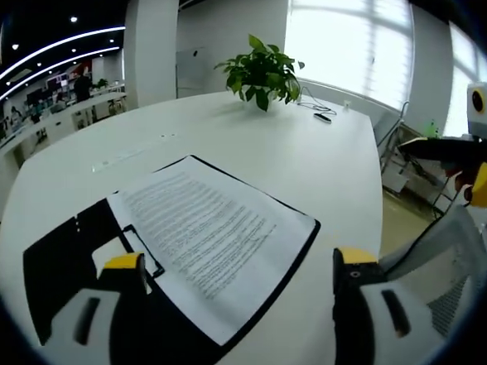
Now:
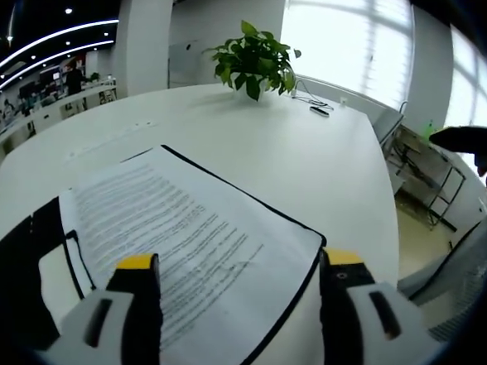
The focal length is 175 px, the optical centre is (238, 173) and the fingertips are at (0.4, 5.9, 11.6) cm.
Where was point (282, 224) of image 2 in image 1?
[288, 212]
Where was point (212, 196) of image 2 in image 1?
[239, 194]
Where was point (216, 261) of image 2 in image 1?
[247, 235]
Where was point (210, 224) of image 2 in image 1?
[241, 213]
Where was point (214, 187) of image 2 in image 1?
[240, 188]
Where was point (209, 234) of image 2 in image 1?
[241, 219]
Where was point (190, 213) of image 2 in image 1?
[226, 206]
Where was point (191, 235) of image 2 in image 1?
[228, 220]
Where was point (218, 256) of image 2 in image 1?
[247, 232]
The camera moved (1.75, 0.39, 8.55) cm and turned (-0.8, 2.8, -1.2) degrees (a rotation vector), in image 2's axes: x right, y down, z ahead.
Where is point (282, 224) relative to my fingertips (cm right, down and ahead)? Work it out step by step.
Match in image 1: (288, 212)
Lens distortion: small
Without the rotation = (288, 212) rotated by (0.8, -2.8, 1.2) degrees = (278, 210)
Shift in y = 210 - 224 = -14 px
Pixels from centre = 210 - 173 = 37 px
Depth = (focal length × move down - pixels from centre × move ahead) / shift = (175 × 0.39 - 37 × 8.55) / (-14) = (68.25 - 316.35) / (-14) = -248.1 / (-14) = 17.7 cm
Right of the camera ≈ 4.6 cm
Down from the camera ≈ 5.4 cm
From the fingertips = (right, down, depth) - fingertips = (4.6, 5.4, 17.7) - (0.4, 5.9, 11.6) = (4.2, -0.5, 6.1) cm
Between the fingers? no
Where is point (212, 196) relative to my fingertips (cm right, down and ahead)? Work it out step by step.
Match in image 1: (239, 194)
Lens distortion: small
Without the rotation = (239, 194) rotated by (0.8, -2.8, 1.2) degrees = (230, 191)
Shift in x = 230 - 212 = 18 px
Pixels from centre = 230 - 238 = -8 px
Depth = (focal length × move right - pixels from centre × move ahead) / shift = (175 × 1.75 - (-8) × 8.55) / 18 = (306.25 - (-68.4)) / 18 = 374.65 / 18 = 20.8 cm
Right of the camera = (x - centre x) × depth / focal length = (212 - 238) × 20.8 / 175 = -3.1 cm
Down from the camera = (y - centre y) × depth / focal length = (196 - 173) × 20.8 / 175 = 2.7 cm
From the fingertips = (right, down, depth) - fingertips = (-3.1, 2.7, 20.8) - (0.4, 5.9, 11.6) = (-3.5, -3.2, 9.2) cm
Between the fingers? no
